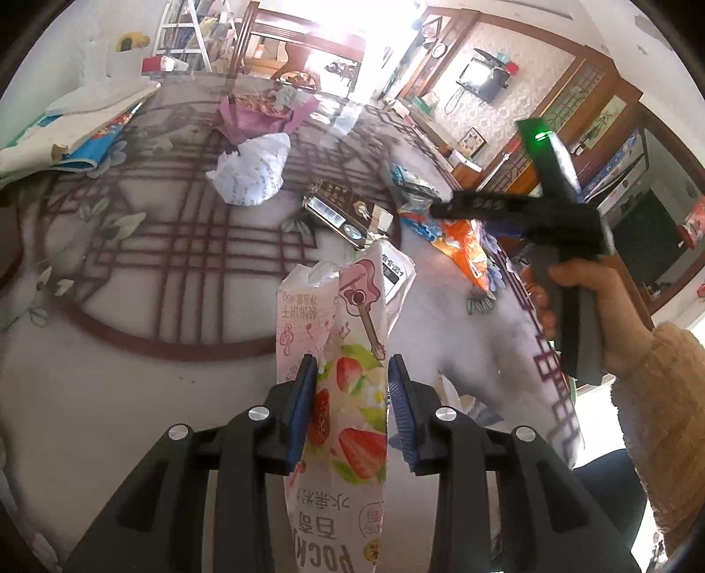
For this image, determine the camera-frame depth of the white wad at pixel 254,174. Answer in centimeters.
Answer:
The white wad at pixel 254,174 sits about 19.1 cm away.
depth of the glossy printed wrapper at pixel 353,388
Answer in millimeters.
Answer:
The depth is 97 mm.
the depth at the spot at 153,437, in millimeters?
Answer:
102 mm from the camera.
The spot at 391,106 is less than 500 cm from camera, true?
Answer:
yes
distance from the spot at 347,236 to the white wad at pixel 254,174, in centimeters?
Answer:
About 10.0 cm, straight-line.
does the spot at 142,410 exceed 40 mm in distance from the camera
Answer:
yes
